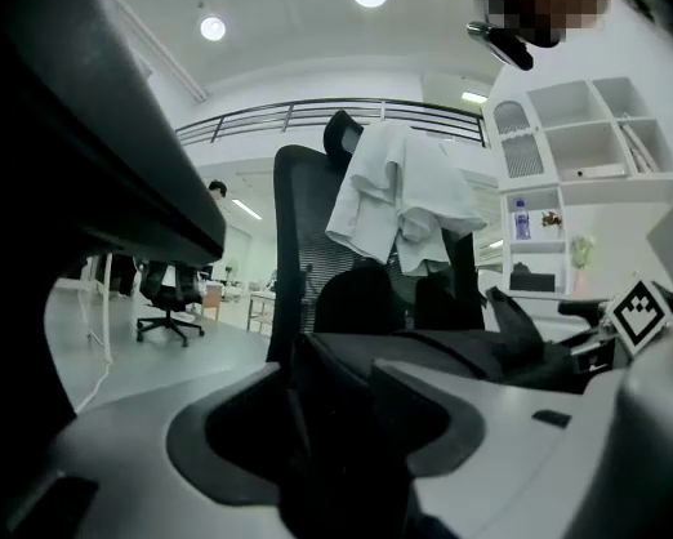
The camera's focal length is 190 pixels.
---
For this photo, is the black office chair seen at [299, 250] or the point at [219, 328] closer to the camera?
black office chair seen at [299, 250]

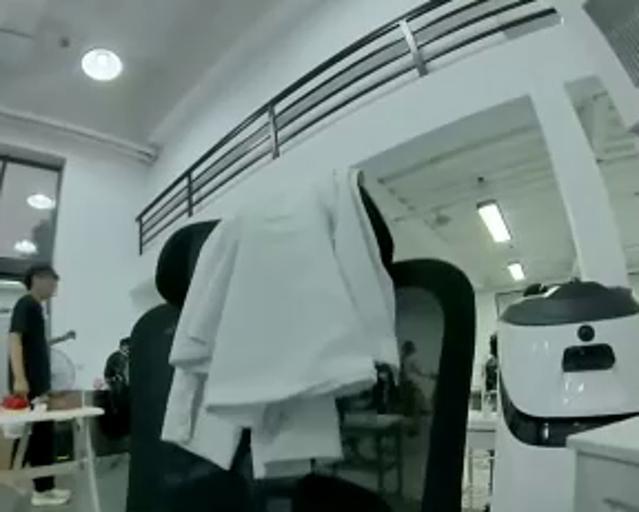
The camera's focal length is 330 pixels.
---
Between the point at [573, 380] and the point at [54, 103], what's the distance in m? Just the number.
6.00

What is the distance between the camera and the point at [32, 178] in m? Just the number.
3.97

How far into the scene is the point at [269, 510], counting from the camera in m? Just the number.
0.30

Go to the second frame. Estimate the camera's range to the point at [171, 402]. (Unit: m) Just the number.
0.38

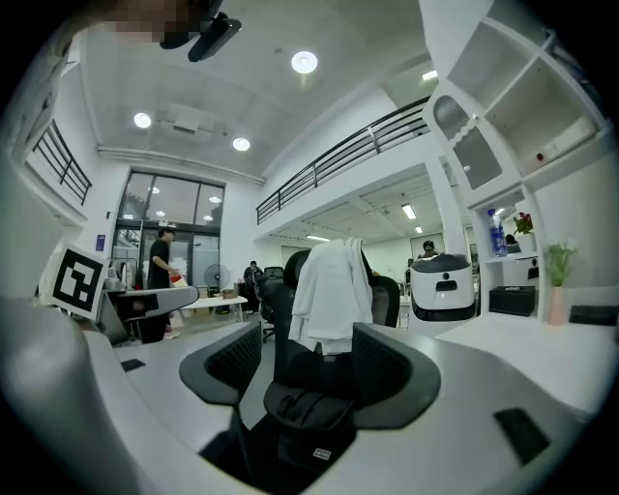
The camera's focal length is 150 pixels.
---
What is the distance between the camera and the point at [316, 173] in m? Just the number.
3.13

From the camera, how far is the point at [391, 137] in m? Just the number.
1.94

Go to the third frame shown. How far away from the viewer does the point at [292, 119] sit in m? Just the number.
3.25

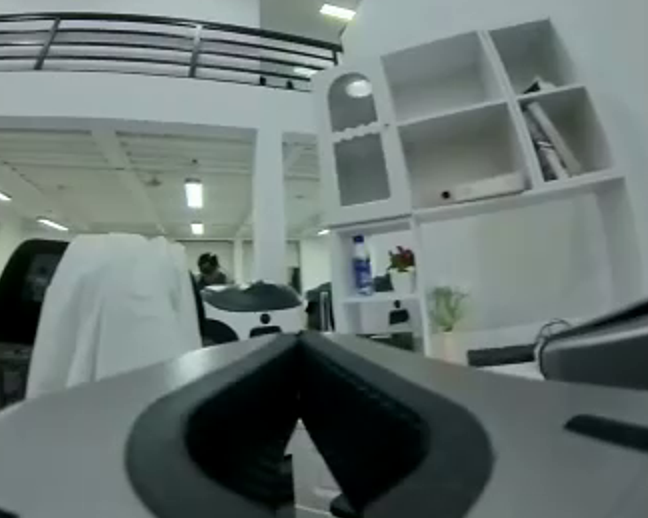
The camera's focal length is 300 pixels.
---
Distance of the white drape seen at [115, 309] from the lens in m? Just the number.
0.39

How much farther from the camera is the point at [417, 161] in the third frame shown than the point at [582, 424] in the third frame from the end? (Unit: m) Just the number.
0.74

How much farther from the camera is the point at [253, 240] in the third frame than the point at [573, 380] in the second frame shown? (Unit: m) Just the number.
3.97

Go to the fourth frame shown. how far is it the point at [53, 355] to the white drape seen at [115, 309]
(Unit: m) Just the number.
0.11

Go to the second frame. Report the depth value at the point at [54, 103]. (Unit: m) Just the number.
3.96

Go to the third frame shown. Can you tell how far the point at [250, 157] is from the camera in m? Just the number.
4.43

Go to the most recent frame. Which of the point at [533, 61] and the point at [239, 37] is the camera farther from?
point at [239, 37]

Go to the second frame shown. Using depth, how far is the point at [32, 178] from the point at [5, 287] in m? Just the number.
1.68

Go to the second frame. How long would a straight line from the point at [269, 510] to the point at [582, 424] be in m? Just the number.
1.02

